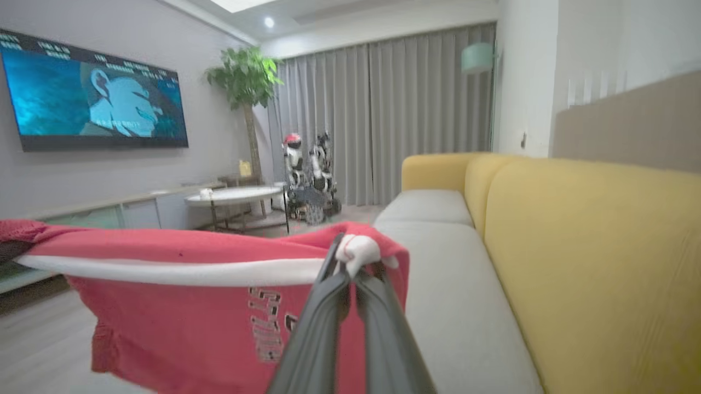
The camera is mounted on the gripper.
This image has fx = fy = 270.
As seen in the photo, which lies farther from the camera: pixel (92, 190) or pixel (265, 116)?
pixel (265, 116)
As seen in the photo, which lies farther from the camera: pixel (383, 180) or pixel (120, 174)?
pixel (383, 180)
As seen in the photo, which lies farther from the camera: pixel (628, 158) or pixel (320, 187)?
pixel (320, 187)
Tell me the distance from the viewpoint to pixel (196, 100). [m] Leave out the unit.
2.71
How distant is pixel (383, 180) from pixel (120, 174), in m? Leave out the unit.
2.70
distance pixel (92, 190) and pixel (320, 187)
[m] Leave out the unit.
1.88
